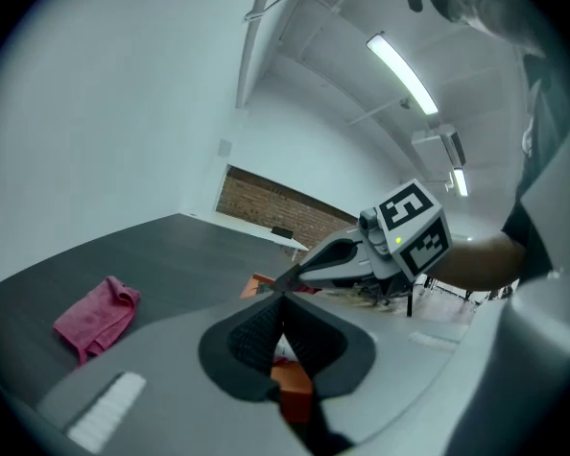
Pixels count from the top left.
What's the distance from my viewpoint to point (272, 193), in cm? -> 195.5 cm
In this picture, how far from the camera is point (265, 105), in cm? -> 156.1 cm
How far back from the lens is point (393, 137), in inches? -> 75.7 in
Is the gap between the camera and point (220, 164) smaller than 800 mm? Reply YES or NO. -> NO
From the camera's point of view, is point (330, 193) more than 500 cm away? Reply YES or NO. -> NO
